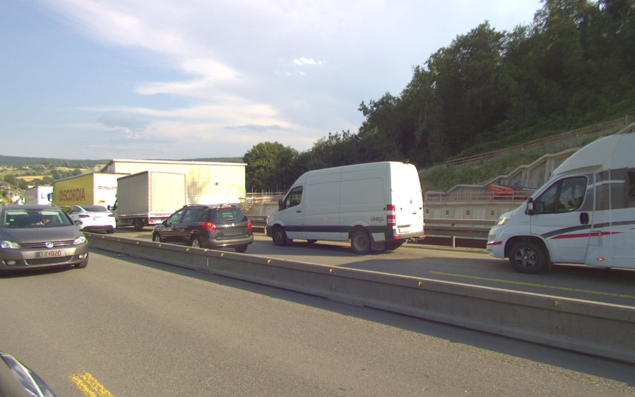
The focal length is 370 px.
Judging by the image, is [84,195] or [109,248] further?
[84,195]

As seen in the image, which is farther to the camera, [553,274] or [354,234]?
[354,234]

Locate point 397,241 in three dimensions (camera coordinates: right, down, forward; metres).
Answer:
(2.33, 1.22, 10.63)

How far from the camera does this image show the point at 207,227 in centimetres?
1018

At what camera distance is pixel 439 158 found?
7689 cm

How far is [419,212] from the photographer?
10933mm

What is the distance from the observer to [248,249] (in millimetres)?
11242

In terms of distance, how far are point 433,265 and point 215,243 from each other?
5.69m

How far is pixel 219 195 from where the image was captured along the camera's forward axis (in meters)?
73.1

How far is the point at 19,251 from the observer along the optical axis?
8.39 meters

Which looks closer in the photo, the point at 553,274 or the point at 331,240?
the point at 553,274

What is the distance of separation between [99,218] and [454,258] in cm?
1766

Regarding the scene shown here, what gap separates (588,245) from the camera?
684 cm

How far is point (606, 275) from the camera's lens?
281 inches

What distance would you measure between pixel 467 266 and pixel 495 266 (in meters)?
0.62

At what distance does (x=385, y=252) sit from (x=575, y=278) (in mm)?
5175

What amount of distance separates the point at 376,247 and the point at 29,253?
8496mm

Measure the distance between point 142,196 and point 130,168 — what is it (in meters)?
46.0

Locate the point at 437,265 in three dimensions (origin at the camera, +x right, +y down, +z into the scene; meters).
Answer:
(2.91, 1.58, 8.78)

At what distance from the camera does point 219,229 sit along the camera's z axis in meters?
10.0

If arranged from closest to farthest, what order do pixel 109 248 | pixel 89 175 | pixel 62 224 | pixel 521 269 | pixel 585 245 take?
pixel 585 245 < pixel 521 269 < pixel 62 224 < pixel 109 248 < pixel 89 175

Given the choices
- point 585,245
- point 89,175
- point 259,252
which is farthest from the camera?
point 89,175

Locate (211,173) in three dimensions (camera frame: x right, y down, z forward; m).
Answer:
(-20.54, -4.66, 71.81)
